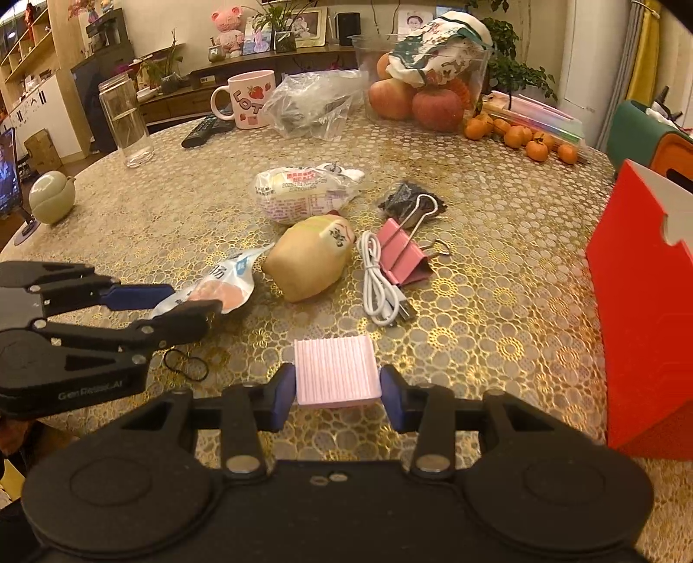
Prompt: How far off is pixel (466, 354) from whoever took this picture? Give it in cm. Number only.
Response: 19.4

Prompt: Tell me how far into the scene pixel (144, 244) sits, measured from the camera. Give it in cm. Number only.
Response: 29.6

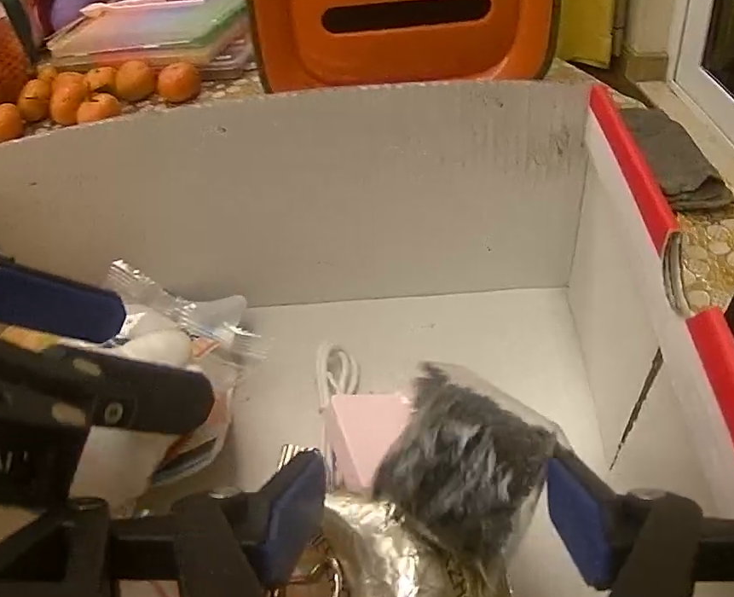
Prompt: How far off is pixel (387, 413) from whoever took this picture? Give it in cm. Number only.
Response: 22.8

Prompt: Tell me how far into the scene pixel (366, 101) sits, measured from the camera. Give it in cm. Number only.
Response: 22.4

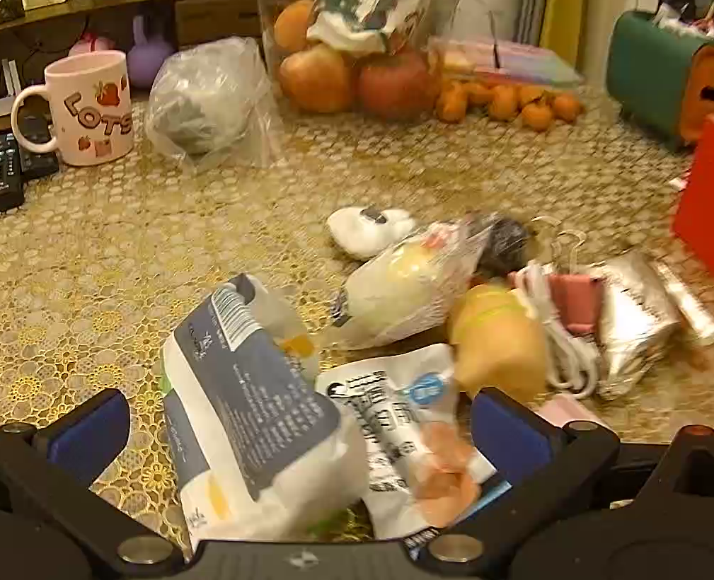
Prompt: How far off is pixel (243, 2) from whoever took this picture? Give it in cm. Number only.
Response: 137.9

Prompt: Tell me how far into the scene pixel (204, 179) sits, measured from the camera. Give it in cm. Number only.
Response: 42.6

